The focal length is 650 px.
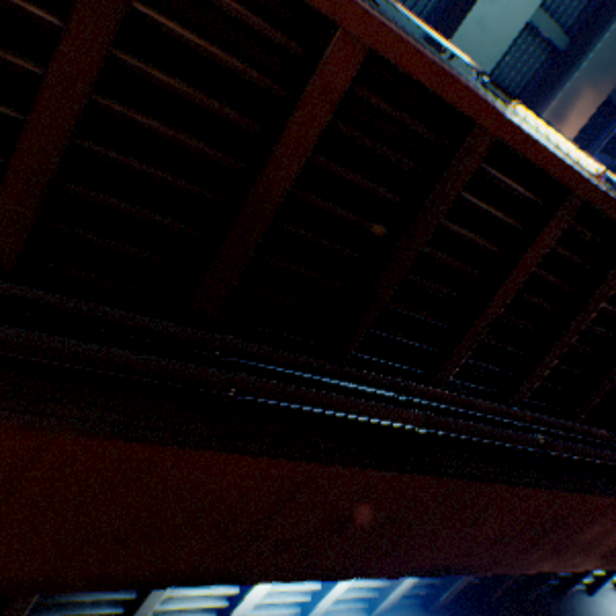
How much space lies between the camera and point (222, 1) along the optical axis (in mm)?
5130

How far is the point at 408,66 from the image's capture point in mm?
5673

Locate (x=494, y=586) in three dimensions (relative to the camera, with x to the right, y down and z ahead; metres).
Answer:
(4.38, 6.54, 14.49)

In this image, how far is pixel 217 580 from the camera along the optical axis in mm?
7068

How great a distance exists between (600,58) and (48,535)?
24578mm

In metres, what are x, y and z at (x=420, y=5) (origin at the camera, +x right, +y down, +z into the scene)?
(3.80, -9.79, 21.89)

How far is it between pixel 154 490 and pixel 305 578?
2996 mm

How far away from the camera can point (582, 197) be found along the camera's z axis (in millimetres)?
7420

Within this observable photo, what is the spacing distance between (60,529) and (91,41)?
149 inches

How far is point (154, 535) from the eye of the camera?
6.12 m

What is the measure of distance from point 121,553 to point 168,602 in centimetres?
460

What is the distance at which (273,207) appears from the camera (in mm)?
5977

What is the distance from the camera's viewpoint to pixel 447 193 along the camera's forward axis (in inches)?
261

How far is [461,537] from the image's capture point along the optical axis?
8.69 metres

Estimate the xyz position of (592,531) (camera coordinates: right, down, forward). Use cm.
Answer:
(489, 385, 1053)

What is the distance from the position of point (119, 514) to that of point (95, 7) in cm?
394

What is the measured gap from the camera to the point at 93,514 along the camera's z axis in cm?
563
